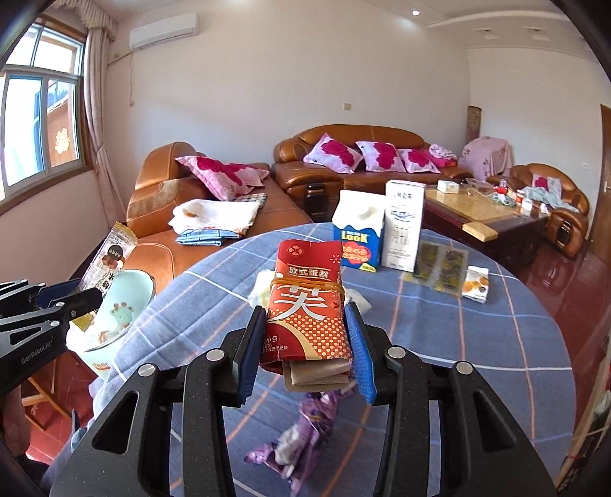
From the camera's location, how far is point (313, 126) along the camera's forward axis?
8.076ft

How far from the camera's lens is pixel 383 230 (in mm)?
319

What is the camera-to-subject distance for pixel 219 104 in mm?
2066

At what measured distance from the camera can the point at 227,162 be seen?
2.385 metres

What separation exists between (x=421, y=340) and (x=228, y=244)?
82.6cm

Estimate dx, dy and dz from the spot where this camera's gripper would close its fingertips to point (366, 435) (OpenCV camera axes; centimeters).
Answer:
(5.0, 11.0, 1.1)

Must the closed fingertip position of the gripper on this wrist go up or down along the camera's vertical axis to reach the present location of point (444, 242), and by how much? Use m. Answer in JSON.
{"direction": "up", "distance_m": 0.052}

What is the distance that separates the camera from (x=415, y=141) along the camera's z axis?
8.192 feet

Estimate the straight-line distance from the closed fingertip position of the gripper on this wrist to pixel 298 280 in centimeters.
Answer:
2.1

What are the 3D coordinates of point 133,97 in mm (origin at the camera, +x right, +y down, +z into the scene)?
(-1857, -1681, 1664)

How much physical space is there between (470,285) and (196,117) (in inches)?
105.95

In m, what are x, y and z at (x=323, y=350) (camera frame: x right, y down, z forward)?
(0.009, 0.043, 0.096)

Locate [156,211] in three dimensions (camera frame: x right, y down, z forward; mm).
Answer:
(-759, -206, 1049)

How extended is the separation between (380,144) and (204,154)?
1867mm

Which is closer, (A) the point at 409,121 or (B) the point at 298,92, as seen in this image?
(B) the point at 298,92

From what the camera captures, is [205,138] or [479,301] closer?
[479,301]

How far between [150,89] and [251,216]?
224.9 centimetres

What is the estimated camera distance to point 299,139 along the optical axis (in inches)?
89.71

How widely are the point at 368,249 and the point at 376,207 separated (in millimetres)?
60

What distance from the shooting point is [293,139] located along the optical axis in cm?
227.1

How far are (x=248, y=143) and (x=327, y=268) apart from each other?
258.7 cm

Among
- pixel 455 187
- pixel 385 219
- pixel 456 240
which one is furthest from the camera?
pixel 455 187

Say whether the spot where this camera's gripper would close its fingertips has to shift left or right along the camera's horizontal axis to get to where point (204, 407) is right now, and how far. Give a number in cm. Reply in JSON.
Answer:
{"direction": "left", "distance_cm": 2.7}

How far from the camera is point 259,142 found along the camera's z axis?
7.832 ft

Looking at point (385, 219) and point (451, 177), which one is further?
point (451, 177)

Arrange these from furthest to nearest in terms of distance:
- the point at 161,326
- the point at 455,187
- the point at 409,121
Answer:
the point at 409,121
the point at 455,187
the point at 161,326

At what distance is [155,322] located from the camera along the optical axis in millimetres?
243
